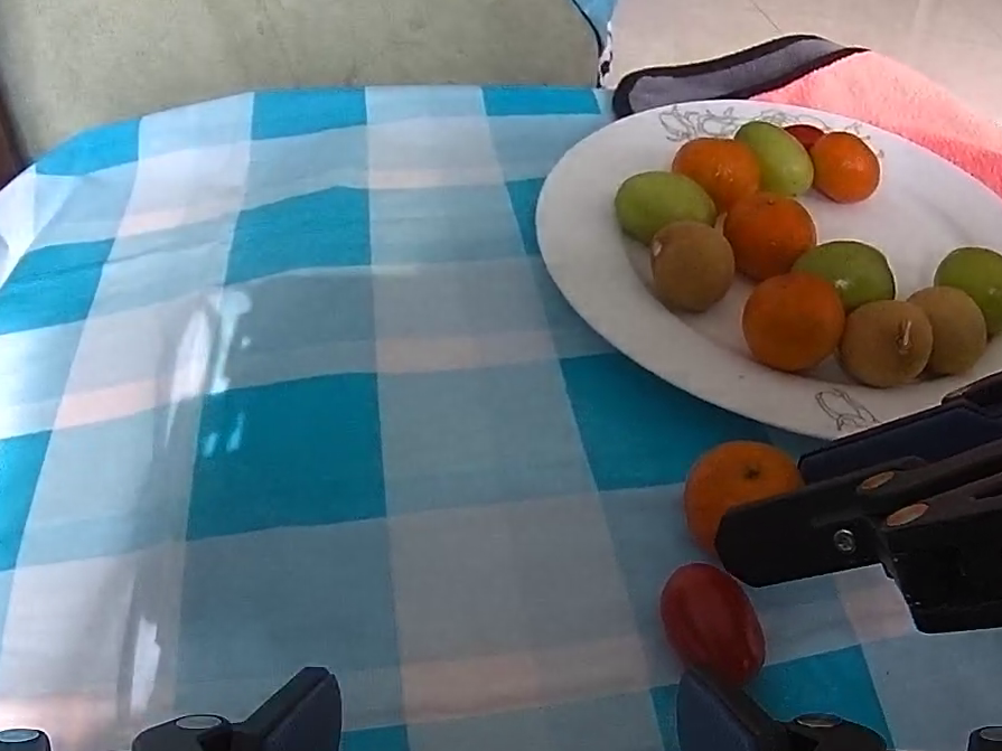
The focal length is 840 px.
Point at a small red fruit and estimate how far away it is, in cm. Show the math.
Position in the image: (710, 625)
Edge pixels: (667, 579), (758, 671)
Apparent size = √((758 - 667)² + (671 - 579)²) = 129 px
Physical size ≈ 3.0 cm
Depth = focal length × physical size / apparent size = 840 × 3.0 / 129 = 19.5 cm
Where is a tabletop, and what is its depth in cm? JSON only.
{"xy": [310, 424], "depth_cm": 24.1}
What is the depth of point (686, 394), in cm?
24.9
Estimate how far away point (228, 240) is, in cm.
30.5
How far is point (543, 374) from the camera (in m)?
0.255
